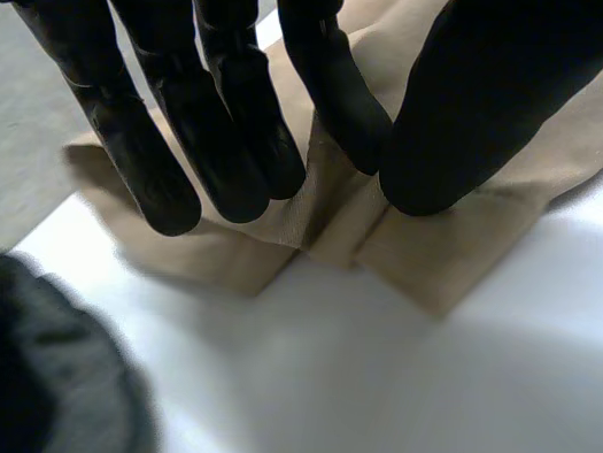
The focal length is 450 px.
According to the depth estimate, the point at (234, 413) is 244 mm from the camera.
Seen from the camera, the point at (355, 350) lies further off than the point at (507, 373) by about 33 mm.
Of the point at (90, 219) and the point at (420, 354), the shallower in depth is the point at (420, 354).
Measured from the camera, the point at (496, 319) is 230 mm away.
